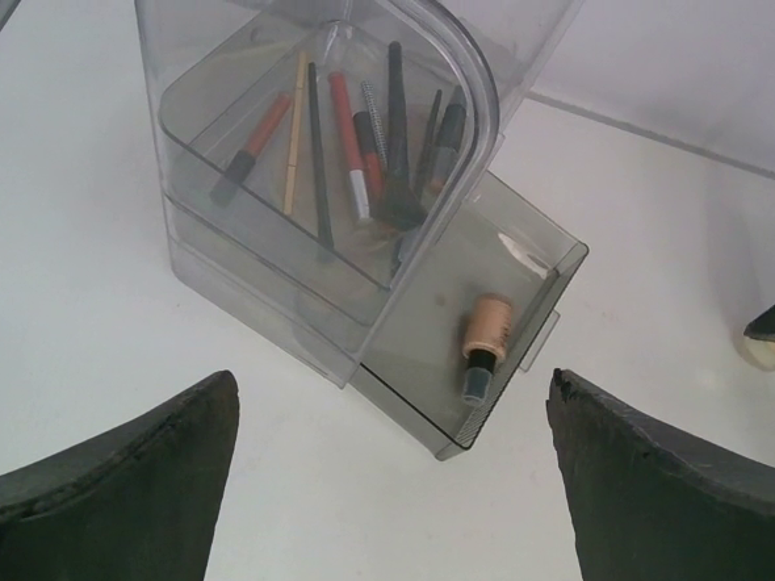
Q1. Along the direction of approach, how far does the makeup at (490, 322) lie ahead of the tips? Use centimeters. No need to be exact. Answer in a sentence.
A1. Looking down the gripper's axis, the fingertips are behind the makeup at (490, 322) by 23 cm.

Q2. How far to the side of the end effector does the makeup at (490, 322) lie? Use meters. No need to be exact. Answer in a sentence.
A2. The TCP must translate sideways to align with the makeup at (490, 322), by 0.08 m right.

